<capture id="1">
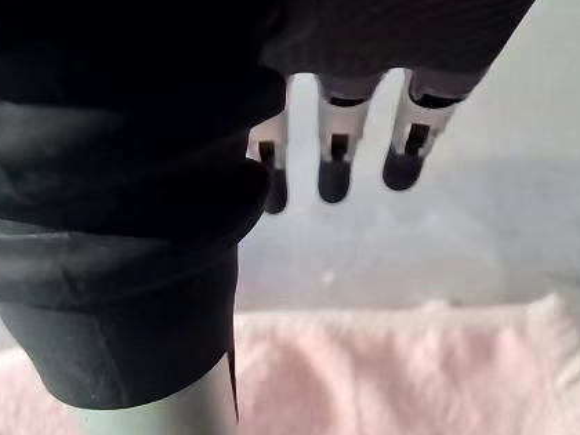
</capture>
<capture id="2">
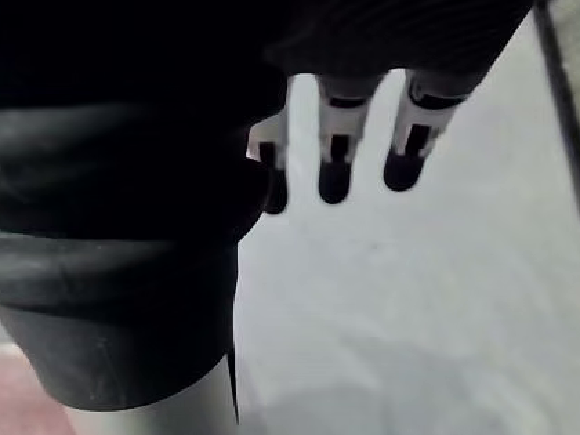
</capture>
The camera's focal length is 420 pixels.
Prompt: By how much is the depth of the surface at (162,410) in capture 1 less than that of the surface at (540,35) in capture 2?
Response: 652mm.

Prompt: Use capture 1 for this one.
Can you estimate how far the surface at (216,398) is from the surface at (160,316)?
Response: 26mm.

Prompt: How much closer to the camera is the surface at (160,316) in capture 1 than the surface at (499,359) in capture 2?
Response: 393mm.

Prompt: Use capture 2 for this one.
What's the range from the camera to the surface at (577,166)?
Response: 650mm.

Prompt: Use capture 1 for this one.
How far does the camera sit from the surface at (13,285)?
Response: 57mm.

